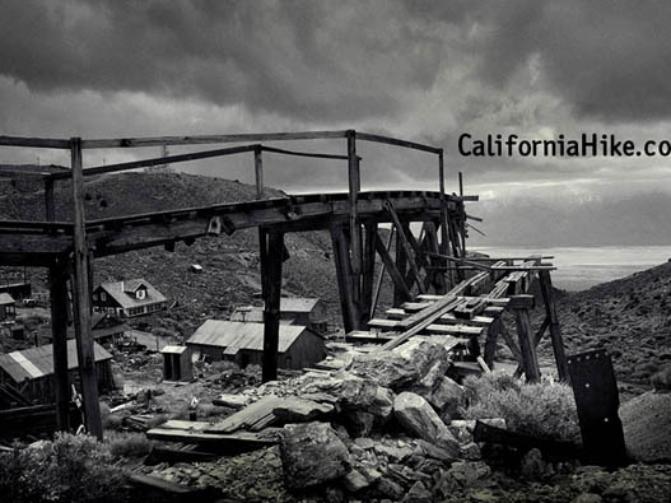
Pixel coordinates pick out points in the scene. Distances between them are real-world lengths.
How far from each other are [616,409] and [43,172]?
7.77 meters

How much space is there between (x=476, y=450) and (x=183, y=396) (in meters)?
23.1

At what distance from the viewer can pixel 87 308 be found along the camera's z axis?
6.62 metres

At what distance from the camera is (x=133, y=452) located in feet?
38.1

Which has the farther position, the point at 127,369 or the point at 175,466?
the point at 127,369

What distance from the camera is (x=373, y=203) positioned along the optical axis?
11.3 meters

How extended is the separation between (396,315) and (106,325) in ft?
105

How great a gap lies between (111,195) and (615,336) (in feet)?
206

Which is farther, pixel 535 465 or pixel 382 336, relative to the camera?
pixel 382 336

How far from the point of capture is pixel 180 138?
23.3 feet

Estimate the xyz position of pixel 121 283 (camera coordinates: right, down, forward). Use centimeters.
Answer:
(-1805, 269, 4518)

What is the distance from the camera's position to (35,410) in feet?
36.7

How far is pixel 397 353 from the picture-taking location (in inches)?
236

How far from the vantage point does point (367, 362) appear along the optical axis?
5920mm

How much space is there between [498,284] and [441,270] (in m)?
2.07

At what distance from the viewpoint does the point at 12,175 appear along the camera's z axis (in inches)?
270

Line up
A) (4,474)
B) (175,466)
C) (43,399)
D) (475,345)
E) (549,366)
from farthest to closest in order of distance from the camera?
(549,366) > (43,399) > (475,345) > (175,466) > (4,474)

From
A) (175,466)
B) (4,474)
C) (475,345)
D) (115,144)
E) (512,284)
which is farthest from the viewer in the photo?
(512,284)

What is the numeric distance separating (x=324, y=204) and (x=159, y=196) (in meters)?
73.0

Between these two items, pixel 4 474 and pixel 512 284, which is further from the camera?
pixel 512 284

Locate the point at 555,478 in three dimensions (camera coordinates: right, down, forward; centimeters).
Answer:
(167, 172, 416)

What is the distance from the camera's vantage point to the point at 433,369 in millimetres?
5924

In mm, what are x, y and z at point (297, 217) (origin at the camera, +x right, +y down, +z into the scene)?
(-661, -593, 9322)
